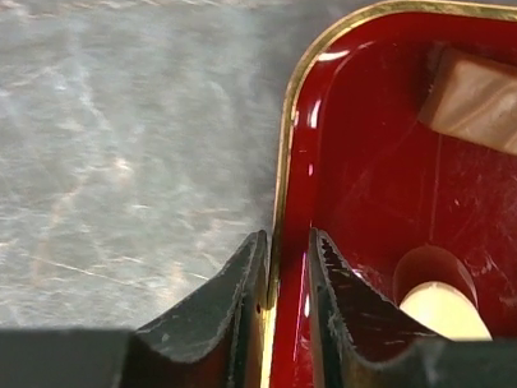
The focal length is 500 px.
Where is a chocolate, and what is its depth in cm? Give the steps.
Position in the image: (511, 110)
Endpoints: (492, 147), (516, 68)
Span in pixels = sqrt((516 - 492)^2 + (147 - 68)^2) = 83 px
Physical span ≈ 2.0 cm
Depth = focal length * physical span / span in pixels = 500 * 2.0 / 83 = 12.0 cm
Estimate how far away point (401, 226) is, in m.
0.146
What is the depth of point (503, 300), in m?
0.147
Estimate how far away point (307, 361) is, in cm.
16.7
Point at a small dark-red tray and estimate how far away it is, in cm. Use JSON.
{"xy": [392, 186], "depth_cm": 14.3}
